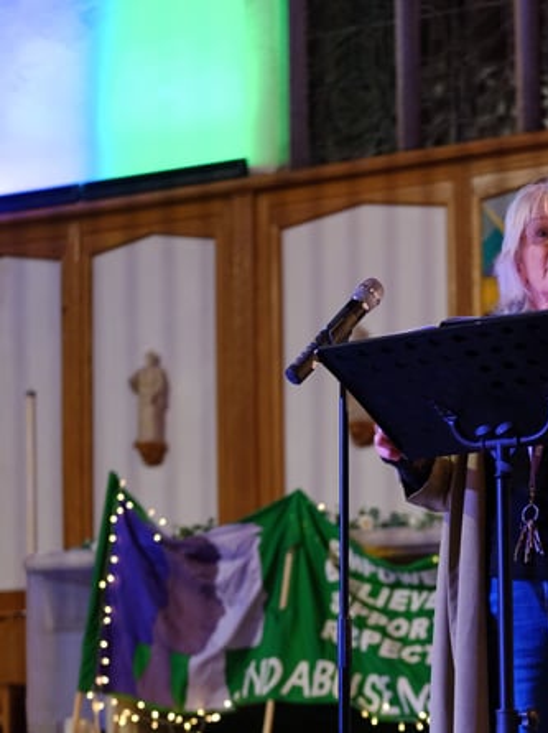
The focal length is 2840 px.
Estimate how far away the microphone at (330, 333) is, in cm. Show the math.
Opposite edges: (380, 281), (291, 384)
Real span parallel to the image plane ≈ 22.7 cm
Span in pixels = √((380 - 291)² + (384 - 281)²) = 136 px
Depth = focal length · real span / span in pixels = 2840 · 22.7 / 136 = 474.0 cm
